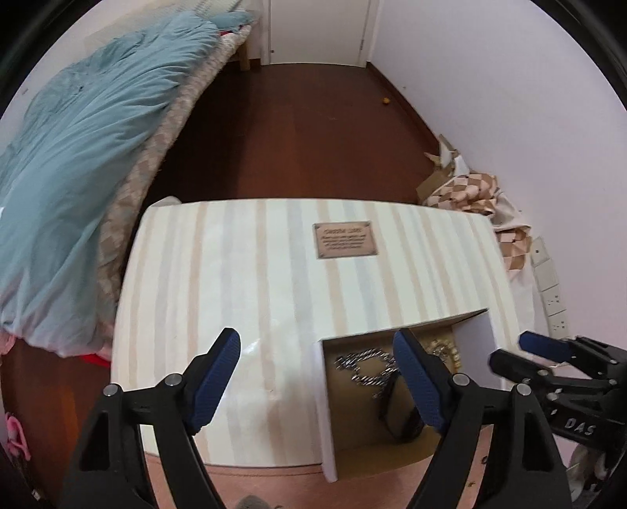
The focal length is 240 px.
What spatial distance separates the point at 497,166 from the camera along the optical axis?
68.3 cm

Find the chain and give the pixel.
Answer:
[366, 366]

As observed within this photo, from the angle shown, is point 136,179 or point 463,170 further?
point 463,170

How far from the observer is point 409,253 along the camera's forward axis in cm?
29.3

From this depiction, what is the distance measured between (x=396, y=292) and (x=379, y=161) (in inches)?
36.70

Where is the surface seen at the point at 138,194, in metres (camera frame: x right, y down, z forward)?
(-0.333, -0.133, 0.348)

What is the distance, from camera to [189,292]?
250 mm

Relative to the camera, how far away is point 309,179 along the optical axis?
0.930 metres

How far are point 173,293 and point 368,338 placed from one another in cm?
22.2

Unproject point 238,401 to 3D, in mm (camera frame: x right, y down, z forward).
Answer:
(-78, 138, 207)

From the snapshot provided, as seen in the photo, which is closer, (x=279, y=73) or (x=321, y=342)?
(x=321, y=342)

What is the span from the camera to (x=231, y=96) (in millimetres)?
1228

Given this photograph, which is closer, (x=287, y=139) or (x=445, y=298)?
(x=445, y=298)

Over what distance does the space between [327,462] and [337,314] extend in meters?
0.154

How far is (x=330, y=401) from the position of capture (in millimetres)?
213

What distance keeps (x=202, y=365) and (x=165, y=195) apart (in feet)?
3.372

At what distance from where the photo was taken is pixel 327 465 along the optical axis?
134 mm

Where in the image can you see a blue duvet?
(78, 156)

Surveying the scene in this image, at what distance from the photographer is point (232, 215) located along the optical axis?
0.972 feet
